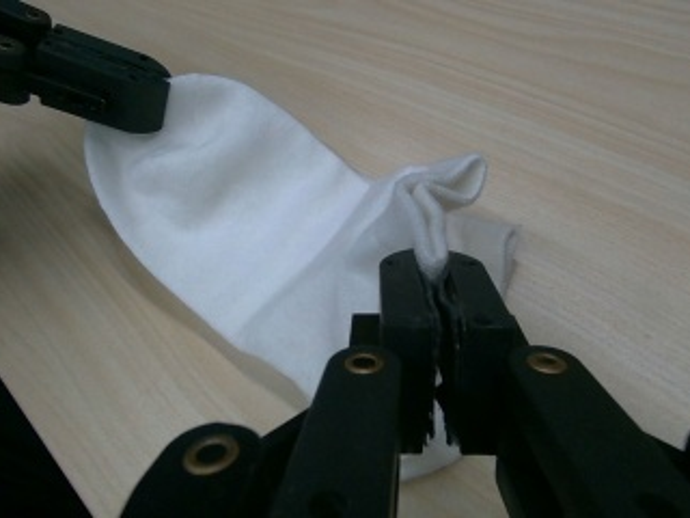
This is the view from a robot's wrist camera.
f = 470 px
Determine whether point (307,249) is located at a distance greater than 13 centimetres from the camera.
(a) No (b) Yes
b
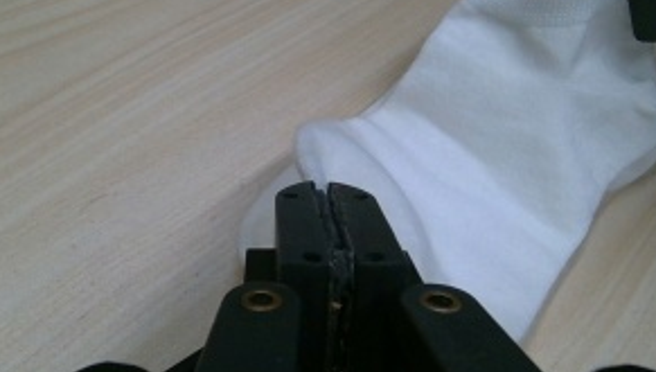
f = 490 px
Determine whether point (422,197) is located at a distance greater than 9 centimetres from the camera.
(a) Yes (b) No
a
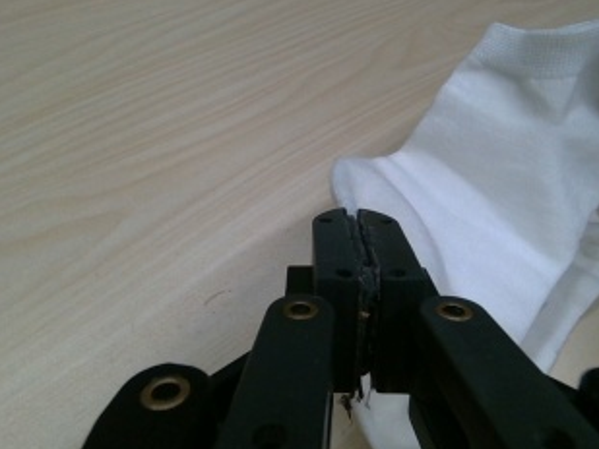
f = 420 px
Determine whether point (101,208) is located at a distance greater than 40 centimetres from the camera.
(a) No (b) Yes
a
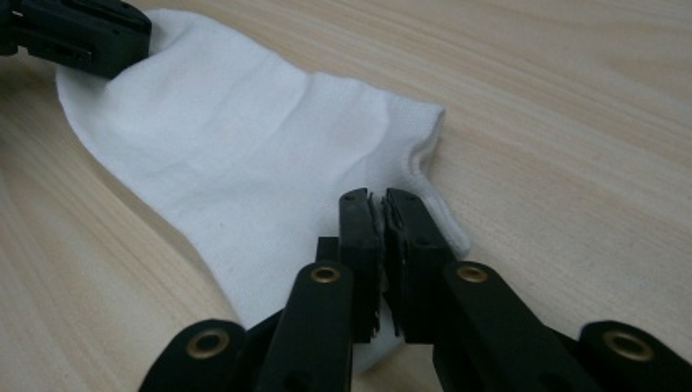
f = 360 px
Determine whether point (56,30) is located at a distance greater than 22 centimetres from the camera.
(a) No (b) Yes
a
